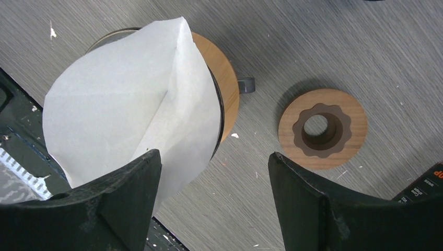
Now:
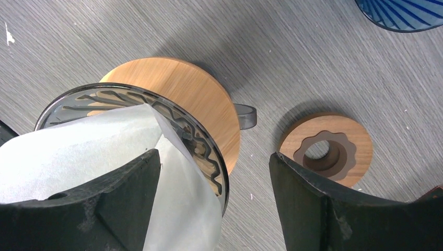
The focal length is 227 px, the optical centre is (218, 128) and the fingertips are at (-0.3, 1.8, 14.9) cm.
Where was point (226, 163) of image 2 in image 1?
[226, 124]
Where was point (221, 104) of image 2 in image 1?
[222, 66]
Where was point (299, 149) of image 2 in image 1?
[297, 122]
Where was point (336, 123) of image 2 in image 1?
[330, 96]
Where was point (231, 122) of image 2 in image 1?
[230, 81]
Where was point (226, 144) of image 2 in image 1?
[227, 100]
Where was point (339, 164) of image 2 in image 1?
[336, 137]
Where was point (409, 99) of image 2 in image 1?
[400, 75]
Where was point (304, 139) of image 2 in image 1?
[302, 112]
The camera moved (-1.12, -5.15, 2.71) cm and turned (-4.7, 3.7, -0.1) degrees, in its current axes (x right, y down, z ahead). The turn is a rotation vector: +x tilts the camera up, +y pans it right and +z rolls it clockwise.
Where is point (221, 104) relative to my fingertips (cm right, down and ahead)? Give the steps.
Match in image 1: (222, 66)
Lens distortion: small
Without the rotation = (222, 66) rotated by (4.7, -3.7, 0.1) degrees = (207, 45)
Parallax in y = 45 − 104 = -59 px
Pixels from centre = 45 − 128 = -83 px
Depth = (focal length × move down − pixels from centre × move ahead) ÷ parallax = (227 × (-5.15) − (-83) × 2.71) ÷ (-59) = (-1169.05 − (-224.93)) ÷ (-59) = -944.12 ÷ (-59) = 16.0 cm
Right of the camera = (x − centre x) × depth ÷ focal length = (221 − 218) × 16.0 ÷ 227 = 0.2 cm
Down from the camera = (y − centre y) × depth ÷ focal length = (104 − 128) × 16.0 ÷ 227 = -1.7 cm
From the fingertips = (right, down, depth) − fingertips = (0.2, -1.7, 16.0) − (-0.3, 1.8, 14.9) = (0.5, -3.5, 1.1) cm
Between the fingers? no
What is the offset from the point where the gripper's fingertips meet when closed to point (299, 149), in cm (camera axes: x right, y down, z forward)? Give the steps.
Match in image 1: (297, 122)
Lens distortion: small
Without the rotation = (297, 122) rotated by (4.7, -3.7, 0.1) degrees = (281, 104)
Parallax in y = 104 − 149 = -45 px
Pixels from centre = 104 − 128 = -24 px
Depth = (focal length × move down − pixels from centre × move ahead) ÷ parallax = (227 × (-5.15) − (-24) × 2.71) ÷ (-45) = (-1169.05 − (-65.04)) ÷ (-45) = -1104.01 ÷ (-45) = 24.5 cm
Right of the camera = (x − centre x) × depth ÷ focal length = (299 − 218) × 24.5 ÷ 227 = 8.7 cm
Down from the camera = (y − centre y) × depth ÷ focal length = (149 − 128) × 24.5 ÷ 227 = 2.3 cm
From the fingertips = (right, down, depth) − fingertips = (8.7, 2.3, 24.5) − (-0.3, 1.8, 14.9) = (9.0, 0.5, 9.6) cm
Between the fingers? no
